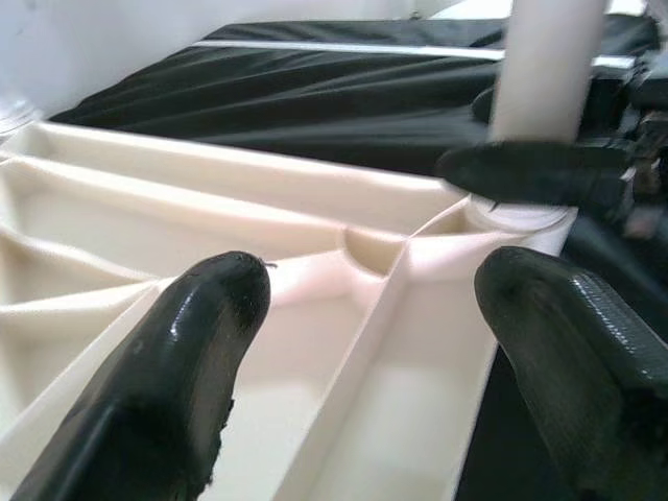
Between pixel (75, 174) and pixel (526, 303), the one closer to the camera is pixel (526, 303).
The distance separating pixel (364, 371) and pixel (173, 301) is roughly 16 cm.
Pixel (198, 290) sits 7 cm from the camera.
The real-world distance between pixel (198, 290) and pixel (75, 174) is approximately 37 cm.
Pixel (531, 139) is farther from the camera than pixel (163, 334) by 12 cm.
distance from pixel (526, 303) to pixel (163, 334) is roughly 6 cm
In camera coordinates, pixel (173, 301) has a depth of 7 cm.
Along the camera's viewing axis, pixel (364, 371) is 21 cm out.
